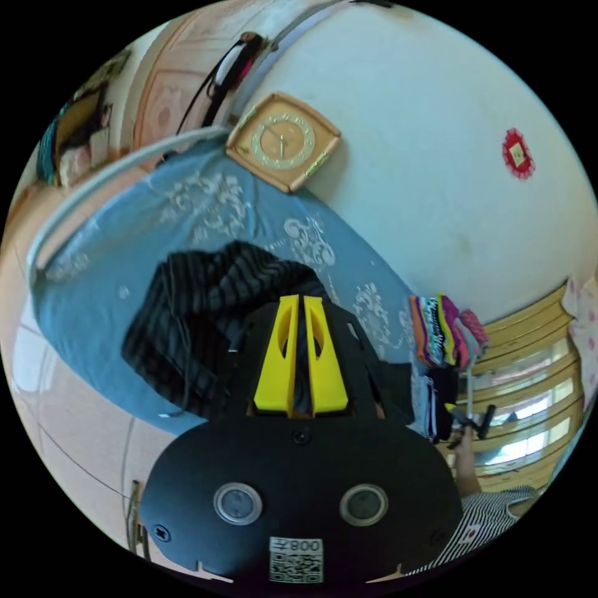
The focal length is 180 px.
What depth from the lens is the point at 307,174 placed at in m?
0.67

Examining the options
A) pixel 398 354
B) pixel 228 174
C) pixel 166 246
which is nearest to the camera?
pixel 166 246

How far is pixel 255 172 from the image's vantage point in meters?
0.66

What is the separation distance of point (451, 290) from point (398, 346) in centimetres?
84.0

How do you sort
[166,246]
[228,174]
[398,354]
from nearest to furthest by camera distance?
[166,246]
[228,174]
[398,354]

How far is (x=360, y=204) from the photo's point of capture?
0.86m

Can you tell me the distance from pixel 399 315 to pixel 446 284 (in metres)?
0.61

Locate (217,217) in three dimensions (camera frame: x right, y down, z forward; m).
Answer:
(-0.270, -0.280, 0.493)

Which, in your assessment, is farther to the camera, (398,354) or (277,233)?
(398,354)

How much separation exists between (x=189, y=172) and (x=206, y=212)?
23.0 cm

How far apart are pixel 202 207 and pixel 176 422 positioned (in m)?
0.61

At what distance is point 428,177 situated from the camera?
0.60 m

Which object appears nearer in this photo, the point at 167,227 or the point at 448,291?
the point at 167,227

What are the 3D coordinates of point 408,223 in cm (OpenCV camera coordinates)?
(64.5, -47.0, 86.1)

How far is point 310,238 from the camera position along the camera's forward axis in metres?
0.72

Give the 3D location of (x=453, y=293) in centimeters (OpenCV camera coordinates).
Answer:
(131.0, -8.6, 115.8)

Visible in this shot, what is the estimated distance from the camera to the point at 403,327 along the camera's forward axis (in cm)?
99.5

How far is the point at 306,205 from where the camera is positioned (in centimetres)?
79.8

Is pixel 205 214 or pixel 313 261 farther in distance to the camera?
pixel 313 261

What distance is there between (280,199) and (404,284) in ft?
3.62

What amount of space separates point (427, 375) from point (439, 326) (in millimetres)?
338

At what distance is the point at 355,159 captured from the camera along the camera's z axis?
665mm

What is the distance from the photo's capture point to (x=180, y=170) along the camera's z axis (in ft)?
1.46
